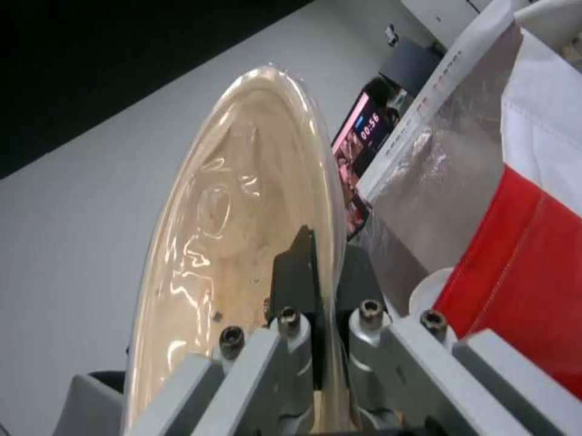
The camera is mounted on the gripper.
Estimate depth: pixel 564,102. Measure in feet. 0.8
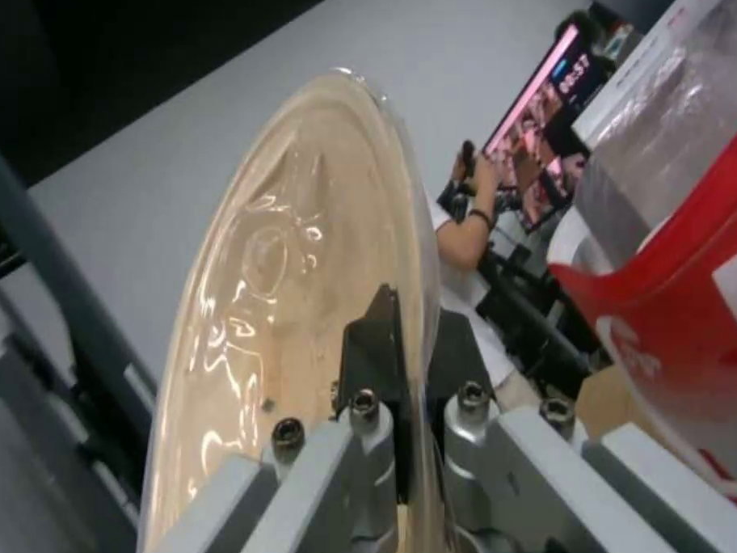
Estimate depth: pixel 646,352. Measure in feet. 1.1
